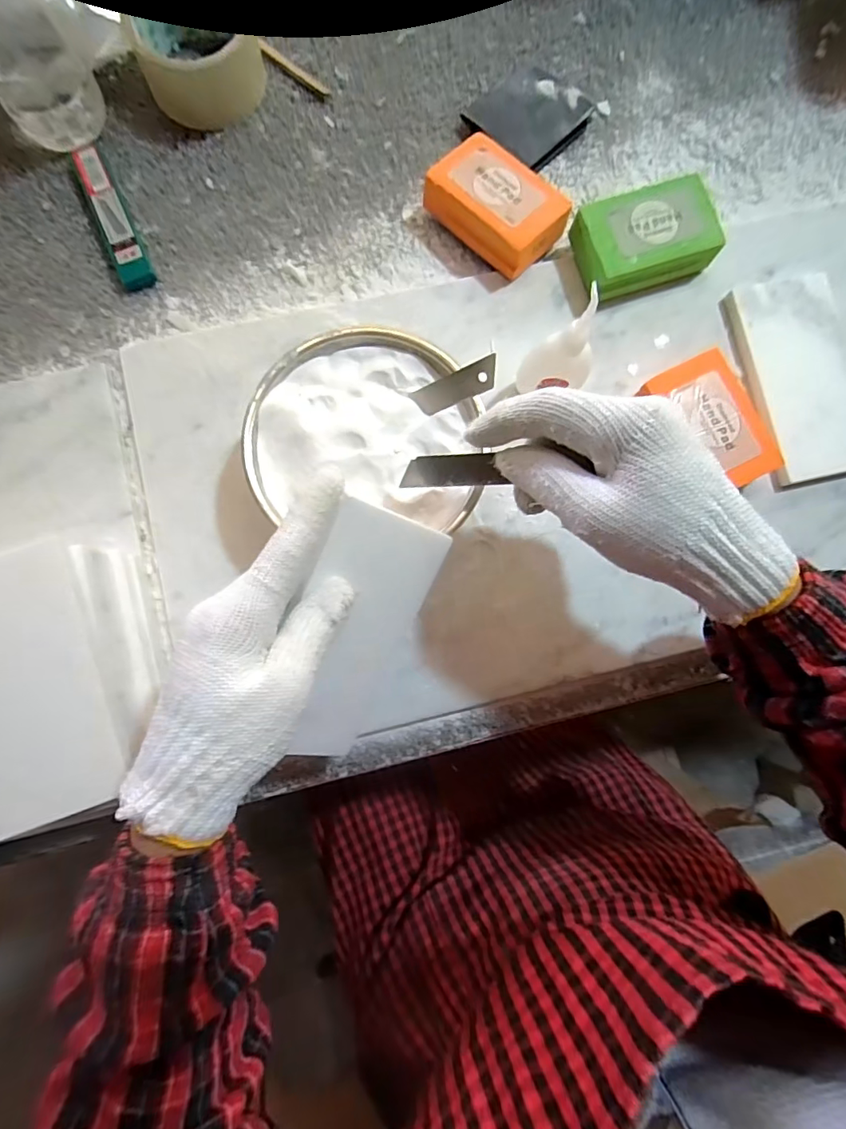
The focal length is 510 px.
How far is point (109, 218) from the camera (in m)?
0.37
